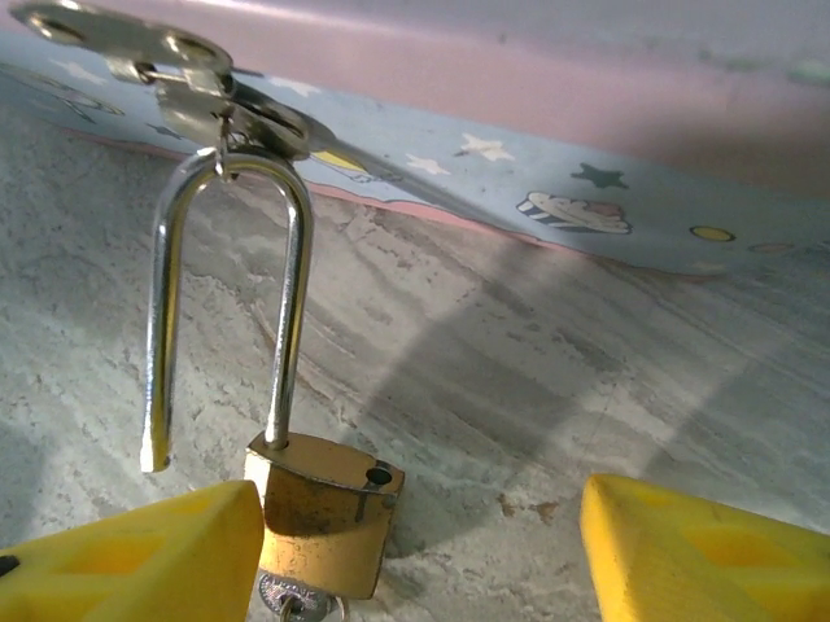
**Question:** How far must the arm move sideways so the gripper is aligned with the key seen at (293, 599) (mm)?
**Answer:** left 28 mm

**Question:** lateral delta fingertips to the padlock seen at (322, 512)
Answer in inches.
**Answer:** left 0.7 in

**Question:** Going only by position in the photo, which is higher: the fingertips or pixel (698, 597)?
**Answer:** the fingertips

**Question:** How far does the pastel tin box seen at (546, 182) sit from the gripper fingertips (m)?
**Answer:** approximately 0.061 m

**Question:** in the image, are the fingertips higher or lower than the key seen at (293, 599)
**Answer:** higher

